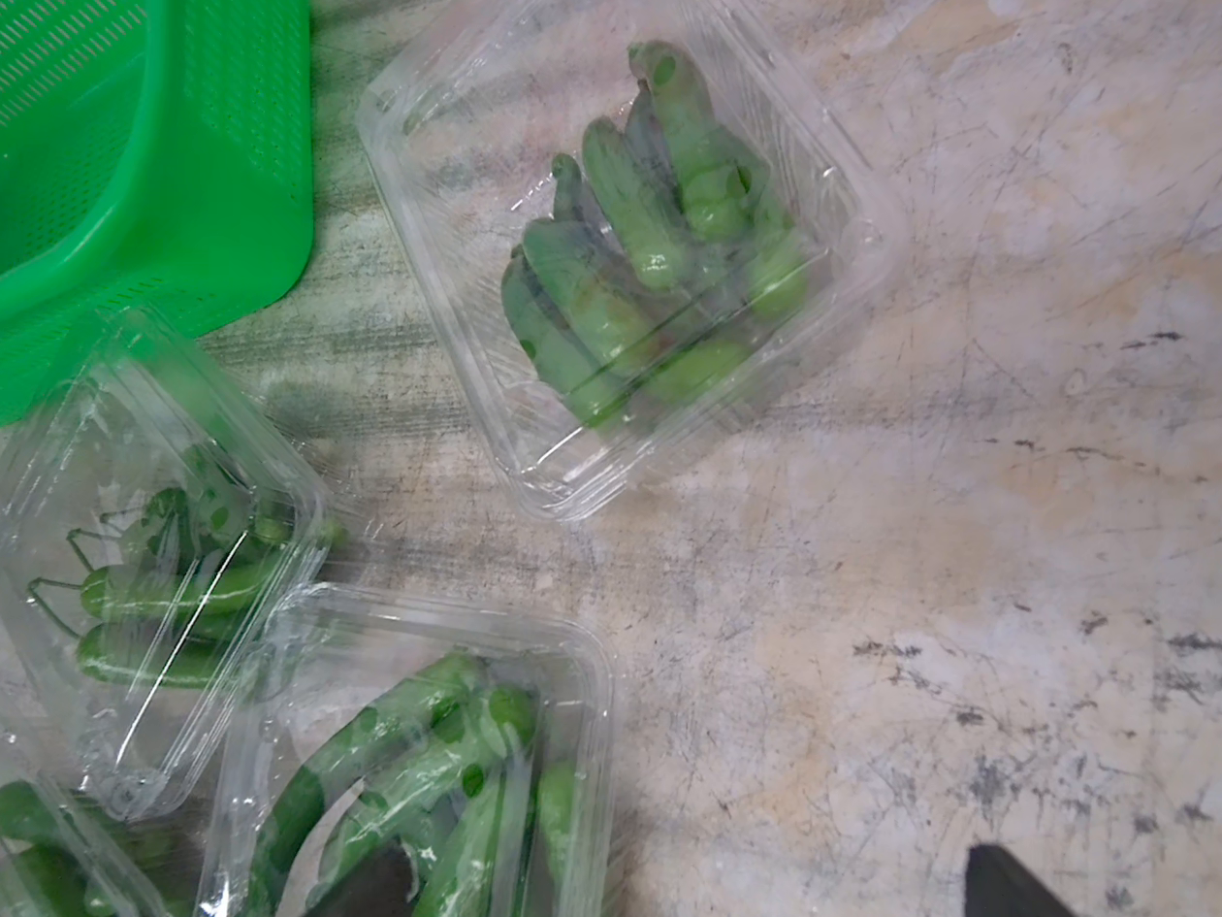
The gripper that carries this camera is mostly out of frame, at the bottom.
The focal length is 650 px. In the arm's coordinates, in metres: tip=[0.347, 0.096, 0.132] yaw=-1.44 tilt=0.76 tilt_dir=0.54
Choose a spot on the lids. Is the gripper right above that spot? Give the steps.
Lids: at (683, 99)
Where the gripper would land: (825, 780)
Offset right in the image ≈ -0.032 m
Offset up in the image ≈ 0.208 m
Image right, in the arm's axes = (cos(yaw), sin(yaw)) = (cos(-1.44), sin(-1.44)) = (0.130, -0.991)
Image up, in the arm's axes = (-sin(yaw), cos(yaw)) = (0.991, 0.130)
Move = offset right * image right + offset up * image up = -0.032 * (0.130, -0.991) + 0.208 * (0.991, 0.130) = (0.202, 0.059) m
Target = tip + move = (0.347, 0.096) + (0.202, 0.059) = (0.549, 0.155) m
Length of the move = sqrt(0.202^2 + 0.059^2) = 0.210 m
Lined up (within 0.02 m)? 0.210 >= 0.02, so no
